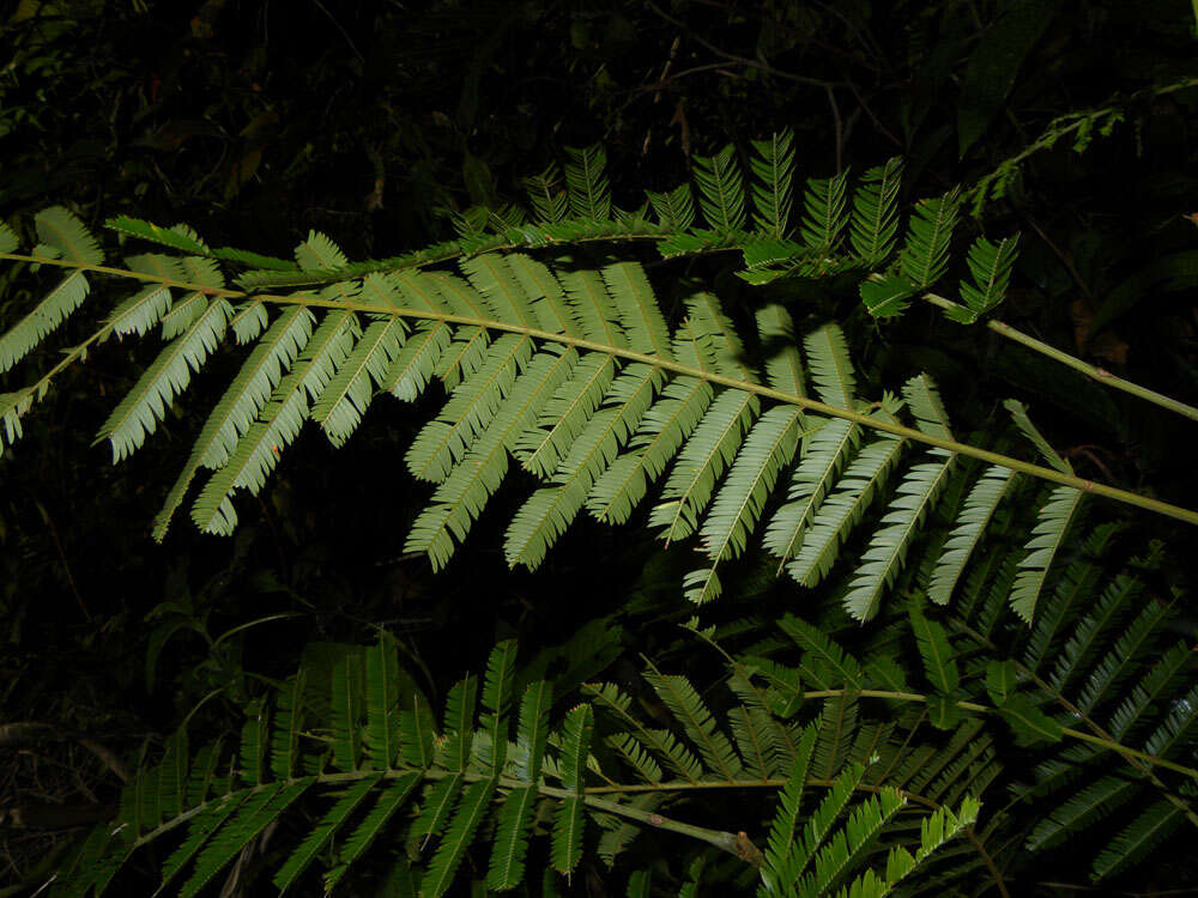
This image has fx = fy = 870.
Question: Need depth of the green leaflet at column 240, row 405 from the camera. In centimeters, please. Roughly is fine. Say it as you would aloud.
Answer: Twenty-two centimetres

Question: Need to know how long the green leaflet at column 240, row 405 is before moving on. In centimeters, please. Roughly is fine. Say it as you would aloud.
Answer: Seven centimetres

